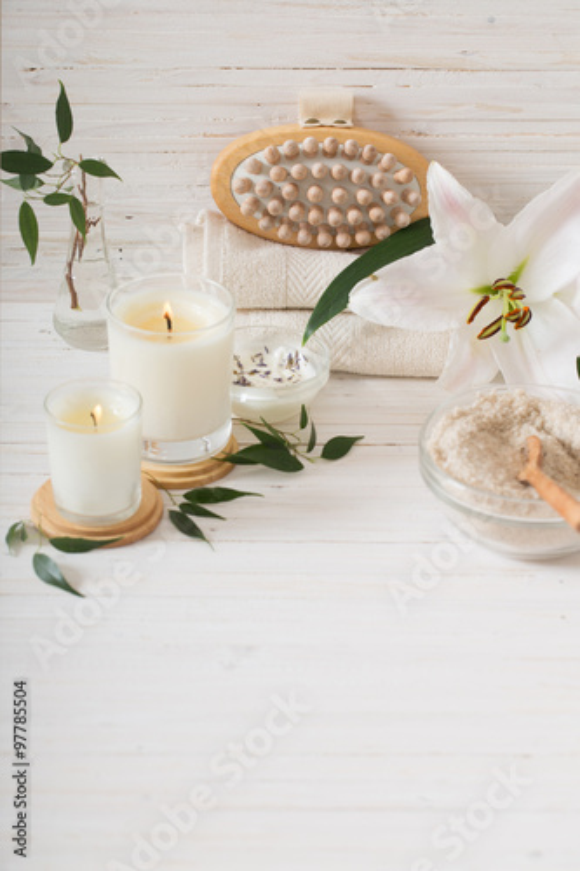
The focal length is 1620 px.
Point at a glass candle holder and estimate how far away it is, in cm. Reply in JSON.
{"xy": [176, 361], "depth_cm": 97.2}
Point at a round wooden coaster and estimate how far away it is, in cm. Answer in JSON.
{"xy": [98, 533], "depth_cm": 95.0}
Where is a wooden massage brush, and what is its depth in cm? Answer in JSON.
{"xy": [321, 185], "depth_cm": 110.5}
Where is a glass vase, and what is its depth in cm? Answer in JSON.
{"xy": [86, 276], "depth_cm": 111.6}
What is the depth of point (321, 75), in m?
1.098
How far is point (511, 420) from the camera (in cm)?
97.7
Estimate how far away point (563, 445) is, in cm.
96.0
